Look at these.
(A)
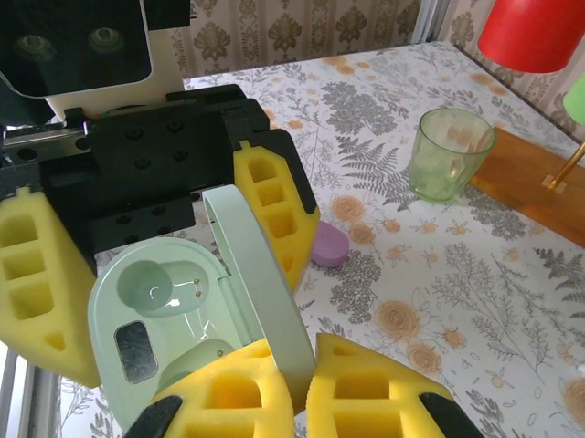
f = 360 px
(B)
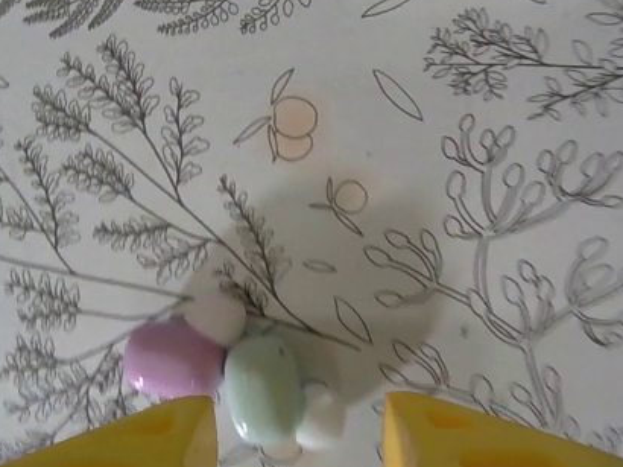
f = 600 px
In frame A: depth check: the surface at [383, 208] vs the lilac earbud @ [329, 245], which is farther the surface at [383, 208]
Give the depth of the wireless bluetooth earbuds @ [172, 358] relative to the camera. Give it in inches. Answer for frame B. About 4.7 inches.
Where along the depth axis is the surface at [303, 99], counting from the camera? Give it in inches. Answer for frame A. About 23.0 inches from the camera.
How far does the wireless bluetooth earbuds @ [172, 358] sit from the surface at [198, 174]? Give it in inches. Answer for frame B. roughly 1.5 inches
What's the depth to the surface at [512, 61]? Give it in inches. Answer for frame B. Somewhere near 4.7 inches.
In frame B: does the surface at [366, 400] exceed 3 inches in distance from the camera Yes
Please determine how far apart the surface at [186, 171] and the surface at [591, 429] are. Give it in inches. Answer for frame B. I'd say 3.9 inches.
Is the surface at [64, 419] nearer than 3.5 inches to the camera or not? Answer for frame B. No
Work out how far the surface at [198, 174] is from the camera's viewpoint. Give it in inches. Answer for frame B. 5.0 inches.
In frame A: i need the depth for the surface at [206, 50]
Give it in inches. Close to 26.4 inches.
